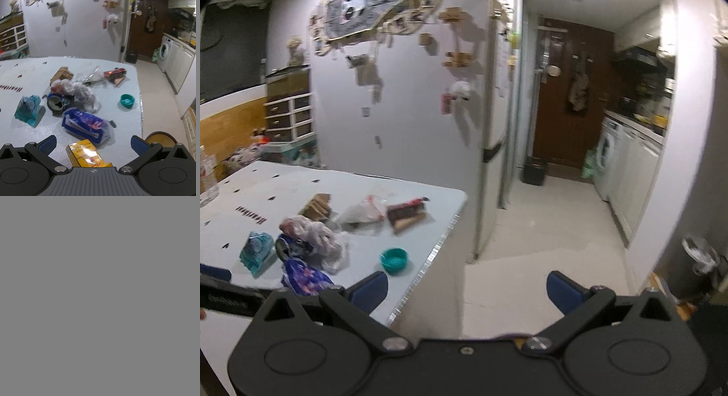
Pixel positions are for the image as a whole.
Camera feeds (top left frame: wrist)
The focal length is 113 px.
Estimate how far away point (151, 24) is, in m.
1.992
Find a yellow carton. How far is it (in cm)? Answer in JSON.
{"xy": [85, 153], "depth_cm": 22.8}
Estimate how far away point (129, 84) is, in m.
0.451
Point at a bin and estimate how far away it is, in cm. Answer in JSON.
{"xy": [161, 136], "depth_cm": 58.3}
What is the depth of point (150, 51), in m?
2.561
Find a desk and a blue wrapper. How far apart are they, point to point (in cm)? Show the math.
Desk: pixel (3, 128), depth ~ 29.0 cm
Blue wrapper: pixel (85, 123), depth ~ 26.6 cm
Difference in the image plane ~ 28.9 cm
Depth difference = 29.0 - 26.6 = 2.4 cm
Distance = sqrt(difference in the image plane**2 + depth difference**2) = sqrt(28.9**2 + 2.4**2) = 29.0 cm
